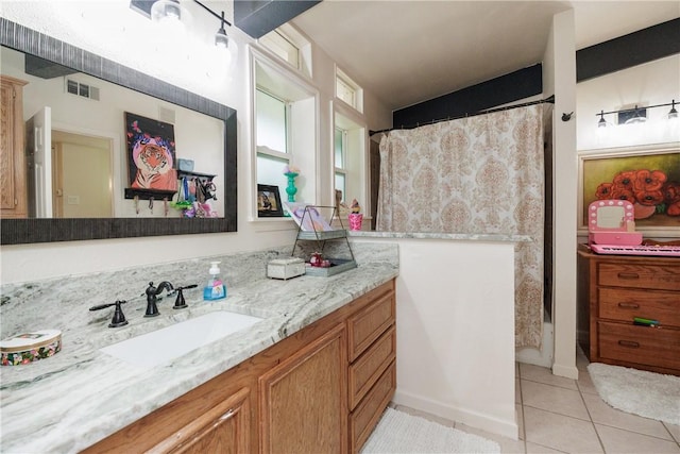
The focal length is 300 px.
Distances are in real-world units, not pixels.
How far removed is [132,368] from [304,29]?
2.22 meters

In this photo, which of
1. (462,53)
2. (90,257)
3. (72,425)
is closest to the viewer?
(72,425)

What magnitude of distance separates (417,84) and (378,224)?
4.84 ft

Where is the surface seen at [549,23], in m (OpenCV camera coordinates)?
(1.59, -1.54, 2.26)

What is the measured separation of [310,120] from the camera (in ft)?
7.22

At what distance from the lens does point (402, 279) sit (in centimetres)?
185

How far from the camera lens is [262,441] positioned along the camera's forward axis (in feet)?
2.85

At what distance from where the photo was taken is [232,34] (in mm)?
1537

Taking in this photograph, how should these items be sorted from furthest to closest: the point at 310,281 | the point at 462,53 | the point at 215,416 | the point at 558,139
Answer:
the point at 462,53 → the point at 558,139 → the point at 310,281 → the point at 215,416

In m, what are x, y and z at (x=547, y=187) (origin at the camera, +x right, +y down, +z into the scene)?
(1.71, -0.32, 2.45)

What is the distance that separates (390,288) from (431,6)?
1.87m

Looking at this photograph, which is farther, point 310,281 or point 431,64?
point 431,64

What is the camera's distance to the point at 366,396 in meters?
1.50

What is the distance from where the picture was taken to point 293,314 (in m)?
1.04

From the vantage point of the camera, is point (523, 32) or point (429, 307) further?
point (523, 32)

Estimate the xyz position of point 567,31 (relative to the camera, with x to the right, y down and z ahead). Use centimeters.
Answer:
(162, -139, 212)

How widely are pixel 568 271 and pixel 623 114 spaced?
164cm

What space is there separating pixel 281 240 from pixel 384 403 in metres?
1.13

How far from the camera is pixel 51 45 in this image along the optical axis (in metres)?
0.91

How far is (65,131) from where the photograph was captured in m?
0.94

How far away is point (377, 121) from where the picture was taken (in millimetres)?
3271

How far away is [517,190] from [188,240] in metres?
2.31

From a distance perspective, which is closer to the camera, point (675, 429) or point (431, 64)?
point (675, 429)
